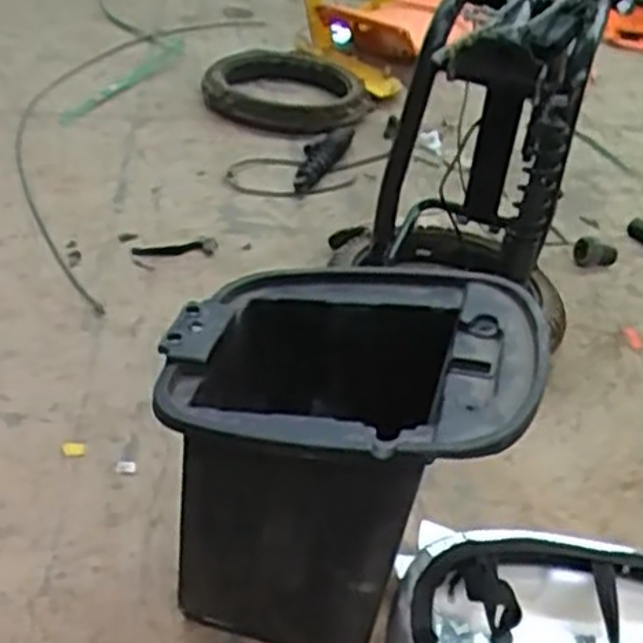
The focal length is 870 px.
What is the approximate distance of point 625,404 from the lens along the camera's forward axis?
1195 millimetres

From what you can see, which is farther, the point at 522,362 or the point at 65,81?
the point at 65,81

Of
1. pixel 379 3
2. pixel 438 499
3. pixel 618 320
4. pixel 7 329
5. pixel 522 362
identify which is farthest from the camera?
pixel 379 3

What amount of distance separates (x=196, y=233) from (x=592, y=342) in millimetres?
624

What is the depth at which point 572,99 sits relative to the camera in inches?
42.79

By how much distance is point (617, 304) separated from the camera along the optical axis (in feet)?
4.554

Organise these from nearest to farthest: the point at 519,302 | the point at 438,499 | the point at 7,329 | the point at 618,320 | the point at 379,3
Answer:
the point at 519,302 < the point at 438,499 < the point at 7,329 < the point at 618,320 < the point at 379,3

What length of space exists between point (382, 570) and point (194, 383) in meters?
0.224

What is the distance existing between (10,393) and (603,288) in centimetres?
92.9

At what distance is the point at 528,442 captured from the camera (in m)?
1.121

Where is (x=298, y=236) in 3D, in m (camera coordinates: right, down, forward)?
(-0.037, -0.136, 1.378)

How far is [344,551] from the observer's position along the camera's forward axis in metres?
0.716

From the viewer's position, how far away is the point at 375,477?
0.637m

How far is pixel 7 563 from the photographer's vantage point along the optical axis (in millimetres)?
871

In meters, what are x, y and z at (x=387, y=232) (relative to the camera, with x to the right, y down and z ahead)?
(0.094, -0.127, 1.230)

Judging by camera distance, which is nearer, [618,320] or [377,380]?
[377,380]

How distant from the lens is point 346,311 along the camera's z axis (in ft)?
2.554

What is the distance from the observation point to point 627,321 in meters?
1.358

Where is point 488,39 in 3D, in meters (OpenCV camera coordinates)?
(0.215, -0.364, 1.115)

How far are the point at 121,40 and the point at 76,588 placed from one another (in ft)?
3.776

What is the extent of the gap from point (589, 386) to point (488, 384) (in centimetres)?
60.8

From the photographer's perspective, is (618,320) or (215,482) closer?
(215,482)

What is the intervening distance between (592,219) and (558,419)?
59.7 cm
